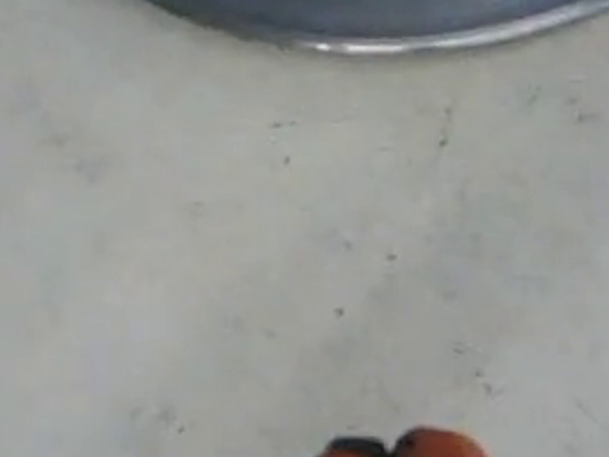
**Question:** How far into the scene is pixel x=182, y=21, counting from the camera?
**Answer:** Roughly 32.0 cm.

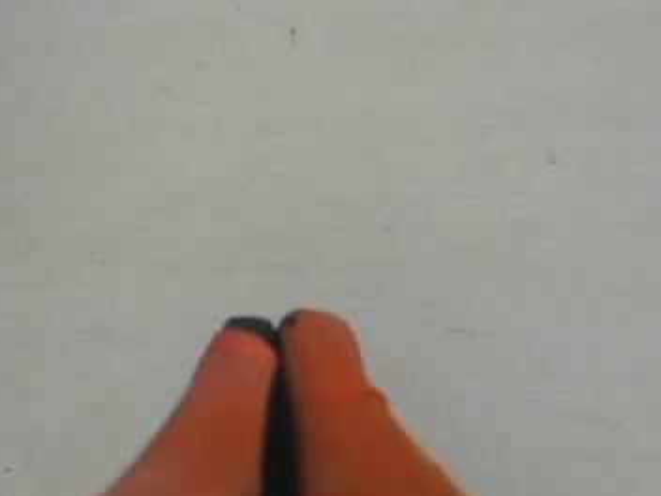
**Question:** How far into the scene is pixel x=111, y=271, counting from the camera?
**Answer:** Roughly 38.9 cm.

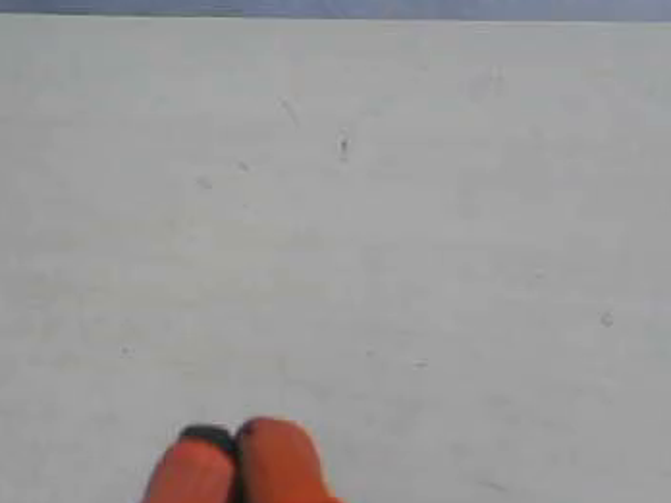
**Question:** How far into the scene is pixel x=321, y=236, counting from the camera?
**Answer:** Roughly 45.4 cm.

